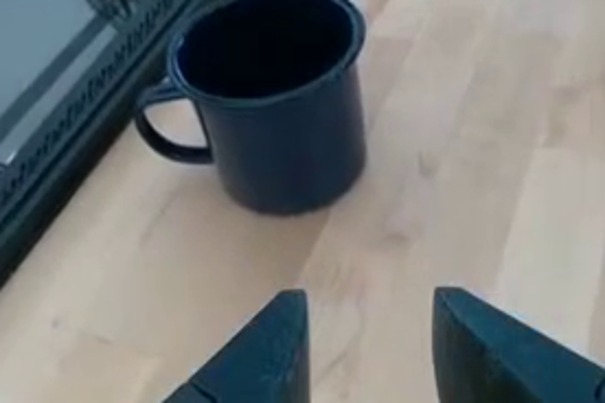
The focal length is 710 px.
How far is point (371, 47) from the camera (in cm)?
48.2
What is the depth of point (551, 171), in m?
0.38
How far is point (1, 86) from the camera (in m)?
2.14
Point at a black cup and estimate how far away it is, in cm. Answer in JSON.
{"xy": [261, 58], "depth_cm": 40.5}
